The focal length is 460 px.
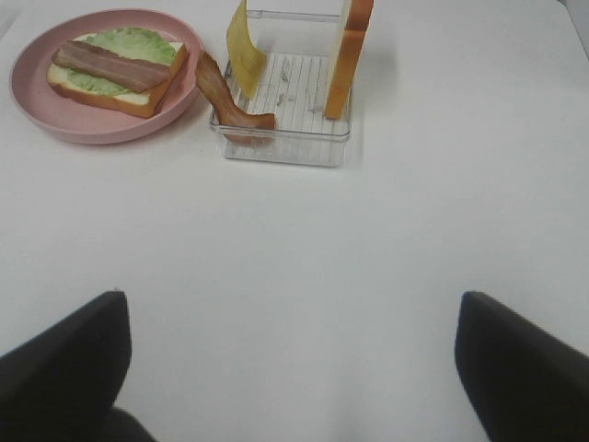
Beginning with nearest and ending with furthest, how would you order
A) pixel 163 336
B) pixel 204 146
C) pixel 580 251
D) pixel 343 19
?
pixel 163 336 < pixel 580 251 < pixel 343 19 < pixel 204 146

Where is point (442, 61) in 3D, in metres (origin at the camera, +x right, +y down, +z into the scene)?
(0.171, -0.167, 0.539)

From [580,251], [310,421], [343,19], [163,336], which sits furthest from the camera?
[343,19]

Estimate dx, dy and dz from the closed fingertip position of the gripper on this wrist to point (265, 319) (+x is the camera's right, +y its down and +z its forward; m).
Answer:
(-0.023, 0.059, 0.241)

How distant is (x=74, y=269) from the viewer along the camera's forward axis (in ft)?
1.271

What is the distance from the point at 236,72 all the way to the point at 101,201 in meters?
0.186

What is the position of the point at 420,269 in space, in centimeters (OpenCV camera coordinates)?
(10.5, 5.4, 38.6)

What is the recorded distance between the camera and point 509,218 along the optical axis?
16.30 inches

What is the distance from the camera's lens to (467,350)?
0.115m

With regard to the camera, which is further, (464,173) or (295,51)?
(295,51)

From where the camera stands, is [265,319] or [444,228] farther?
[444,228]

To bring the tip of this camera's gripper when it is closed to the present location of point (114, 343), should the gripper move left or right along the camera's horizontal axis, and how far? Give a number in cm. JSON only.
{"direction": "left", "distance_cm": 4.3}

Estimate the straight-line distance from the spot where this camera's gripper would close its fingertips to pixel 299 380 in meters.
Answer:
0.236

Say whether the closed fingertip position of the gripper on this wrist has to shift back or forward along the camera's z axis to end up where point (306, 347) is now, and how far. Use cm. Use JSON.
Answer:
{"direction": "forward", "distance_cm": 22.9}

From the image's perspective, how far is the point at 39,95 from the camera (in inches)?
19.53

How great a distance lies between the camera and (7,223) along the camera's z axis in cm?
41.3

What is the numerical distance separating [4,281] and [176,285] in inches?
5.57

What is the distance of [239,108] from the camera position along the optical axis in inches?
19.19

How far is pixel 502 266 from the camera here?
0.387 meters

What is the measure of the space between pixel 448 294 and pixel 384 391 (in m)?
0.096

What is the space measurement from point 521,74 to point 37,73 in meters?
0.539

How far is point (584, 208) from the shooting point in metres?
0.420

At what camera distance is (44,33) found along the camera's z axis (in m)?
0.524

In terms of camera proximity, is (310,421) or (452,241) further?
(452,241)

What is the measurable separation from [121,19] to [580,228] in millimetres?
540

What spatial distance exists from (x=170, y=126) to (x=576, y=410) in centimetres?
45.6

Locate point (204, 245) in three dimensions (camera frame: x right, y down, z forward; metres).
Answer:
(-0.078, 0.035, 0.400)
